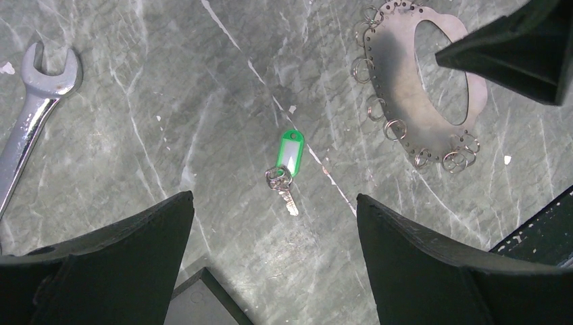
What's the camera-distance offset of the surface at (x=520, y=148) beyond the surface at (x=369, y=246)?

by 19.4 cm

What's the camera-distance offset of the surface at (x=309, y=220) beyond the surface at (x=531, y=30)?

by 15.5 cm

What's the camera-distance offset of the surface at (x=130, y=83) beyond the surface at (x=136, y=237)?

by 17.7 cm

